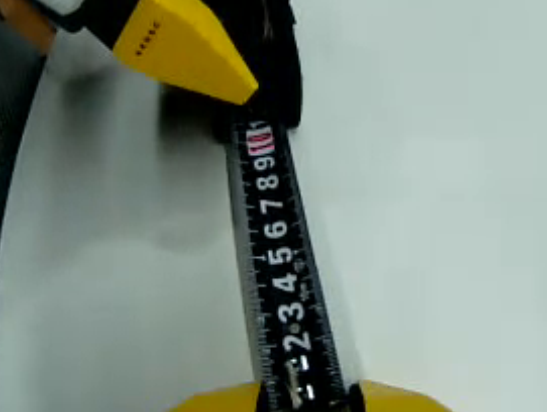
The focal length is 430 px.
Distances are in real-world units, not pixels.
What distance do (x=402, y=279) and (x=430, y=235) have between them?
0.02 meters

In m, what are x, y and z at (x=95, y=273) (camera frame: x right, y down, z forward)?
(-0.073, 0.028, 0.163)

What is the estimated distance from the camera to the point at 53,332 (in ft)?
0.50

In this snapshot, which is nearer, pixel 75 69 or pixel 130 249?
pixel 130 249

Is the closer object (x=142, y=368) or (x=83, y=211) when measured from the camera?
(x=142, y=368)

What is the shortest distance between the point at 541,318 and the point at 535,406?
1.26 inches

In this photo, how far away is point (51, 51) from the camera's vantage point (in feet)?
0.85

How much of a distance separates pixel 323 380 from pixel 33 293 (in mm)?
130

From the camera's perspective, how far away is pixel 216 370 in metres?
0.14

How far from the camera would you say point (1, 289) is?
0.547ft

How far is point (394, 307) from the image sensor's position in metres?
0.14

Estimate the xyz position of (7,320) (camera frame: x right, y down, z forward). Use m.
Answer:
(-0.119, 0.051, 0.158)

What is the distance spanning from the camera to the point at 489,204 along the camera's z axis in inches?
5.88

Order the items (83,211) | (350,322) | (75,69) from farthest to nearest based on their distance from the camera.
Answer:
(75,69)
(83,211)
(350,322)

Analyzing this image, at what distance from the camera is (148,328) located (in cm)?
14.8

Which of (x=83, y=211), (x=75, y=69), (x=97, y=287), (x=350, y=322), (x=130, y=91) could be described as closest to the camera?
(x=350, y=322)

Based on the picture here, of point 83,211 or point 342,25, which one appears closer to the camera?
point 83,211

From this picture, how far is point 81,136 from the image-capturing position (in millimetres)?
206

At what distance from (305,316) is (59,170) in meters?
0.15

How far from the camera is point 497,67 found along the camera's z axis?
0.18 metres

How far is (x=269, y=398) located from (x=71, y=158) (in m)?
0.15

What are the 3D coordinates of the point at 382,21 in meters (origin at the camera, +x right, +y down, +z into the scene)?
(0.059, -0.102, 0.214)

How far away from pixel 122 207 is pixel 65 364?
71 millimetres
